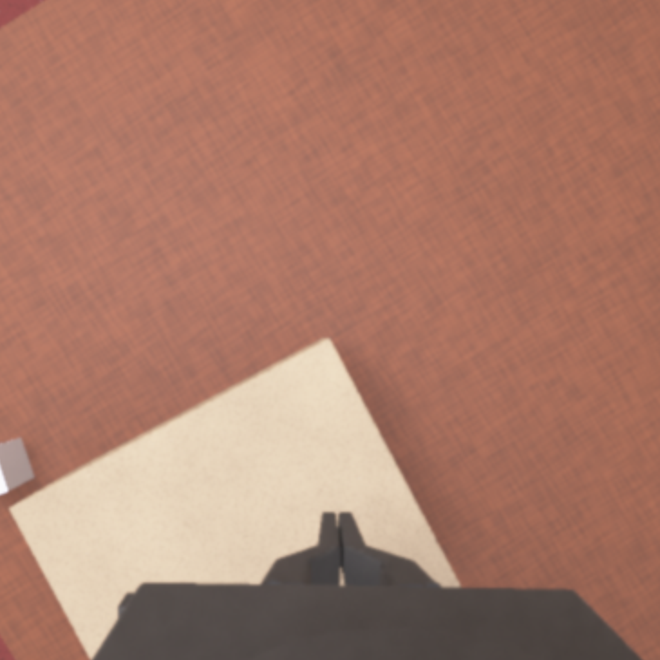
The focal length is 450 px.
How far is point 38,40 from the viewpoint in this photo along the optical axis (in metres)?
0.245

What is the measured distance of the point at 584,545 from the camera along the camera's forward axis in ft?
0.861

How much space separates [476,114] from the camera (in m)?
0.263

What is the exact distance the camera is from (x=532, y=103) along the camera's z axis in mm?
266

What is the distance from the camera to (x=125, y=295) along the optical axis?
0.804 feet

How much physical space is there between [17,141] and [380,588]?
28.6 centimetres

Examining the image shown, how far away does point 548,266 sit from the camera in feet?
0.868

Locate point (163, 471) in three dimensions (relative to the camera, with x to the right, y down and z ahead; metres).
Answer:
(-0.073, 0.062, 0.188)

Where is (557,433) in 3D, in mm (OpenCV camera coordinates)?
(126, 59, 263)

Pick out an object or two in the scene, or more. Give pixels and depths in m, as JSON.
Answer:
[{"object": "box", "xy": [225, 494], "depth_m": 0.190}]

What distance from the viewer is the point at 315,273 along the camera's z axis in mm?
254

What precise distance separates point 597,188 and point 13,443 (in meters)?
0.352

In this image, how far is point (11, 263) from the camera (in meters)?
0.240
